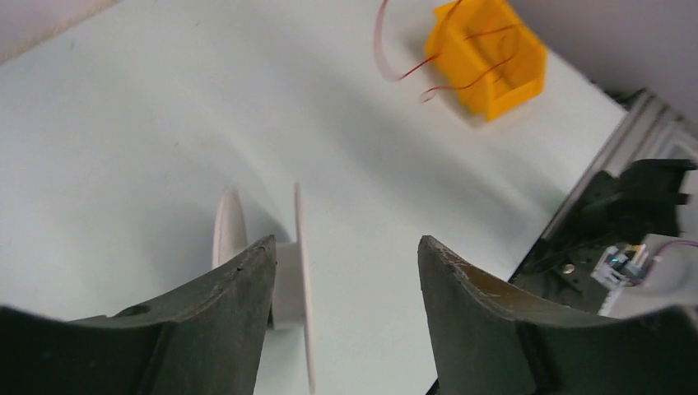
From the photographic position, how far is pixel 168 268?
1.414 feet

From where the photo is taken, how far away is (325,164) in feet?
1.651

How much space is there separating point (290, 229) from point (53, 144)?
1.088ft

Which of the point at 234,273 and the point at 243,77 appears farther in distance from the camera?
the point at 243,77

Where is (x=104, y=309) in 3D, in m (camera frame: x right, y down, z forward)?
(-0.287, 0.129, 0.408)

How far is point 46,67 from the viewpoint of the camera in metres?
0.494

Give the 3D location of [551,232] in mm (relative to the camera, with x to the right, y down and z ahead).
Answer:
(294, 51, 517)

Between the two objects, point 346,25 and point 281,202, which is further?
point 346,25

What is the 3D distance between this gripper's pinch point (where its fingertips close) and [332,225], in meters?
0.329

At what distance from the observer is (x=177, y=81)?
0.514m

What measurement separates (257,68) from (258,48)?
37 mm

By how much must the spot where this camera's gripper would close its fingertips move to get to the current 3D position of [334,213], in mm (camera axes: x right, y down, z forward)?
(-21, 2, 333)

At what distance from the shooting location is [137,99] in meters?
0.497

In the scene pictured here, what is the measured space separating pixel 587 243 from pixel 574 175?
0.117 m

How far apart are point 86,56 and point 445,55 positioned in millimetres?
535

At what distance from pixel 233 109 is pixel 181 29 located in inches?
6.48

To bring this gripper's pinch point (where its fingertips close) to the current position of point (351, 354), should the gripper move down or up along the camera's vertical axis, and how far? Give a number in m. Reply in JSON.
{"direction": "down", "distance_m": 0.171}

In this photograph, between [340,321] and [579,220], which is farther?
[579,220]

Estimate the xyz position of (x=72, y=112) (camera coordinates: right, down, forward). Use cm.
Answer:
(-38.1, -11.7, 47.8)

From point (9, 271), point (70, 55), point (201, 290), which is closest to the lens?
point (201, 290)

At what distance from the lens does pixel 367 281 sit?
18.06 inches

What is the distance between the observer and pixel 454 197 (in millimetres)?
515

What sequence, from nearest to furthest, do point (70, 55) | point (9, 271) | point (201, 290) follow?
point (201, 290) → point (9, 271) → point (70, 55)

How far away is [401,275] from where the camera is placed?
46.7 cm

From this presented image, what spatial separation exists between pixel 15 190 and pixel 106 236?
0.422ft

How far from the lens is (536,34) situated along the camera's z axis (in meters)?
0.690

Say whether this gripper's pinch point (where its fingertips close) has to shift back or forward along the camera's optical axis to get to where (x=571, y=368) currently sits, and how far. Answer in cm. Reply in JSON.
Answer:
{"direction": "back", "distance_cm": 9.8}
